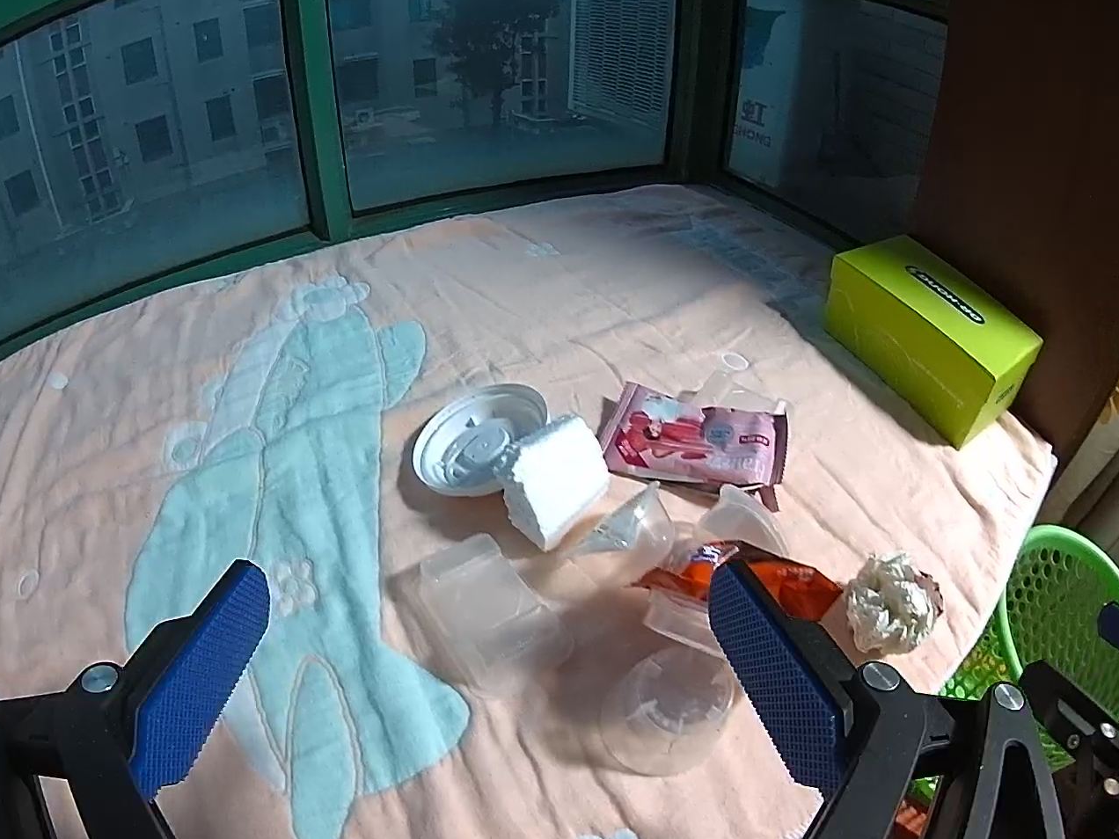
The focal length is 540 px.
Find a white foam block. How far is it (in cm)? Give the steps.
Pixel: (551, 471)
Edges: (510, 521), (592, 433)
Apparent size = √((592 - 510)² + (521 - 433)²) = 120 px
Real size ≈ 6.9 cm
Distance = focal length × real size / apparent size = 540 × 6.9 / 120 = 31.1 cm
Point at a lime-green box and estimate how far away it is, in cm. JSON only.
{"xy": [936, 336], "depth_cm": 33.6}
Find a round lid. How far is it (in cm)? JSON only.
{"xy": [457, 451], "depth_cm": 37.0}
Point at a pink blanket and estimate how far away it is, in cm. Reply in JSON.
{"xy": [67, 499], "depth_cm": 34.1}
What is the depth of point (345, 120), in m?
0.600
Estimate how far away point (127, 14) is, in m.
0.382
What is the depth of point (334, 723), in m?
0.234
